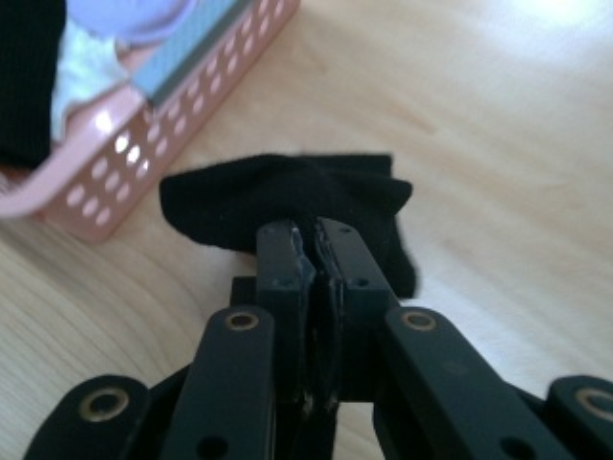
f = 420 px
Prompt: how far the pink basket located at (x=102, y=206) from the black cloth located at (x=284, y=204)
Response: 3.9 in

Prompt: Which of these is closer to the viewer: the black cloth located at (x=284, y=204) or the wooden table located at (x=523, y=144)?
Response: the black cloth

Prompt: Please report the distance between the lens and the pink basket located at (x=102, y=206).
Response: 7.4 in

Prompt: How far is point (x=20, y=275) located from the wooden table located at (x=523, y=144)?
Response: 11.2 in

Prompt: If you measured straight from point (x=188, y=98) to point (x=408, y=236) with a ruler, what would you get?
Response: 5.2 in

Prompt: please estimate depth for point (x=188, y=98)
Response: 7.9 in

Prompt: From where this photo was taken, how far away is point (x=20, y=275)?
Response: 8.2 in

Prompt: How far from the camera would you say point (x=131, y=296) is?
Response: 8.2 in

